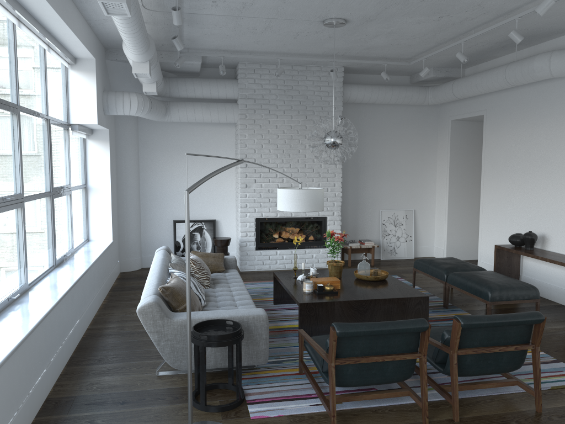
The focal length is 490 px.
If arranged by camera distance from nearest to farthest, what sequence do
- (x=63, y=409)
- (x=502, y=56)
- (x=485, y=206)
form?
(x=63, y=409)
(x=502, y=56)
(x=485, y=206)

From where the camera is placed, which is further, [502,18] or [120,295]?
[120,295]

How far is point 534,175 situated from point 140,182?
5.75m

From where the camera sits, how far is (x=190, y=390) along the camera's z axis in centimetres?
281

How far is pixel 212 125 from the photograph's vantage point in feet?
26.2

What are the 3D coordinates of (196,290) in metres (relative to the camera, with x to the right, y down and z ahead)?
(-0.79, 0.72, 4.49)

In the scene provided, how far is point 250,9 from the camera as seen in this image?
193 inches

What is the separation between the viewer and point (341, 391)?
142 inches

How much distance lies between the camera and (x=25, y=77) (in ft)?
80.7

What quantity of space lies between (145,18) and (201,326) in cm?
343

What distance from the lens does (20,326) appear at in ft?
10.8

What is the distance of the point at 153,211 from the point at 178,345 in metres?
4.60

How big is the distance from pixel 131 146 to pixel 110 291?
2337 millimetres

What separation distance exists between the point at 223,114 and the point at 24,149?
20.0m

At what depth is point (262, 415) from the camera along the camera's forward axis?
327 cm

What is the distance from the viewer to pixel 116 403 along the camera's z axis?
3.45 meters

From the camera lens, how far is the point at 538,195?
6.33 metres

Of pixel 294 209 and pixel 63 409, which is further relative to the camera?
pixel 294 209

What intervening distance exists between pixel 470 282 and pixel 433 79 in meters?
4.11

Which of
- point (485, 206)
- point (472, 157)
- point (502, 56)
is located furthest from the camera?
point (472, 157)

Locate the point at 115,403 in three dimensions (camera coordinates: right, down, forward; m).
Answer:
(-1.18, 1.35, 3.45)

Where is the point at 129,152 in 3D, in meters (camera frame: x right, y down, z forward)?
(-2.36, -0.93, 7.57)

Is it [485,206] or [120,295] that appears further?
[485,206]
